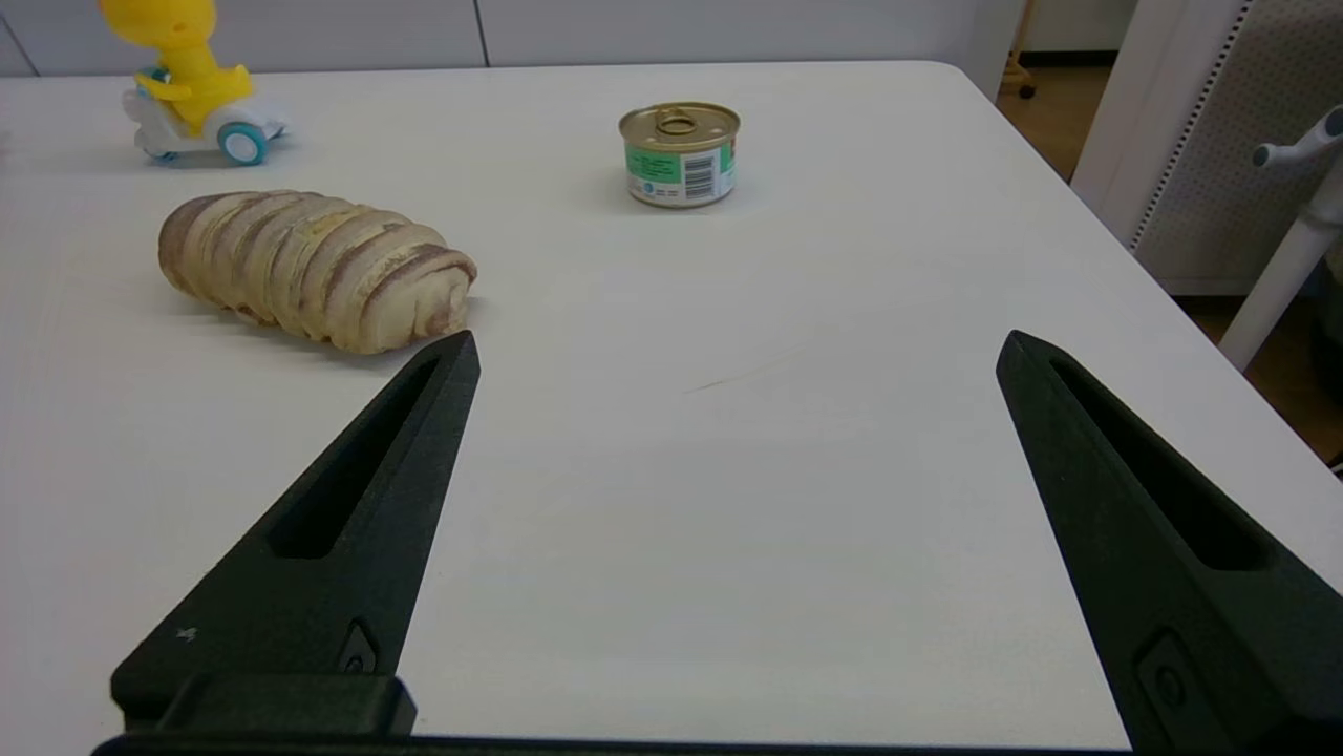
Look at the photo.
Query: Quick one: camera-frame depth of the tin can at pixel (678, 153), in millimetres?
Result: 376 millimetres
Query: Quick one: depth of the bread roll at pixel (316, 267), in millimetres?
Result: 297 millimetres
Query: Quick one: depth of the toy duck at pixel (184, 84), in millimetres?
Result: 422 millimetres
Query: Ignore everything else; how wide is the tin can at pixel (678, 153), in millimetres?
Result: 63 millimetres
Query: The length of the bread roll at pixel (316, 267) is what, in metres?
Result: 0.149 metres
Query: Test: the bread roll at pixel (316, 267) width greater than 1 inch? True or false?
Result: true
